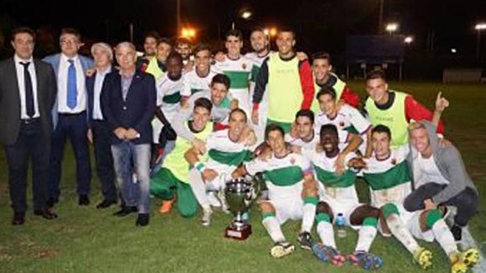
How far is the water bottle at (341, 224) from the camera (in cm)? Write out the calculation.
Edges: (338, 213), (342, 238)
Real size ≈ 28.2 cm
Apparent size = √((342 − 338)² + (238 − 213)²) = 25 px
Focal length ≈ 590 px
Distance from the camera = focal length × real size ÷ apparent size = 590 × 28.2 ÷ 25 = 665.5 cm
